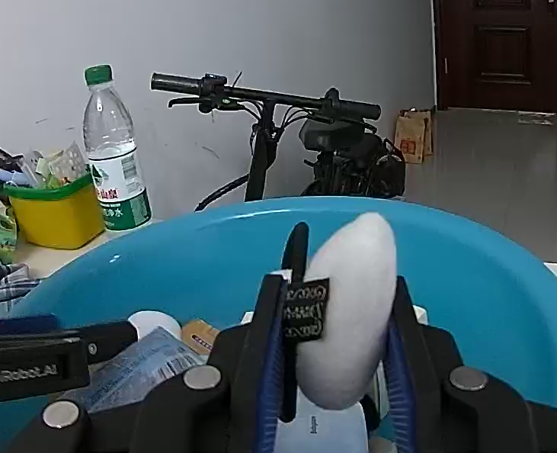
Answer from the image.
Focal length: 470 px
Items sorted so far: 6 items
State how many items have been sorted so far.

6 items

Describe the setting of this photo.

Indoors, in a room with pale walls

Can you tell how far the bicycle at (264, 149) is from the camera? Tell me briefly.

922 mm, roughly.

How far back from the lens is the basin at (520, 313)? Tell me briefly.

226 mm or so.

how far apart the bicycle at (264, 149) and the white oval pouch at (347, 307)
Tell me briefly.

Estimated: 841 mm.

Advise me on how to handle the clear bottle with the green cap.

Grip it gently around the middle and keep it upright so the thin plastic doesn't get crushed.

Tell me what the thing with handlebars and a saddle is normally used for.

Riding from place to place

